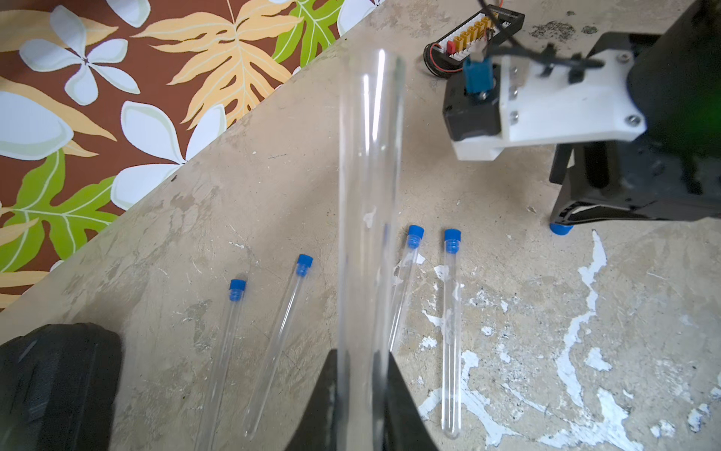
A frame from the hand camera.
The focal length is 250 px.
Is distance camera to the point at (602, 70) smaller than 0.08 m?
No

Is distance camera to the point at (608, 143) smaller than 0.24 m?
Yes

Is distance camera to the point at (113, 150) smaller than 0.2 m?
No

Is distance camera to the point at (263, 47) smaller than 0.7 m?
Yes

Is distance camera to the point at (257, 303) smaller than 0.5 m?
Yes

Is distance camera to the point at (594, 406) smaller than 0.1 m?
No

Depth estimate for the point at (67, 273), please.
It's 0.371 m away.

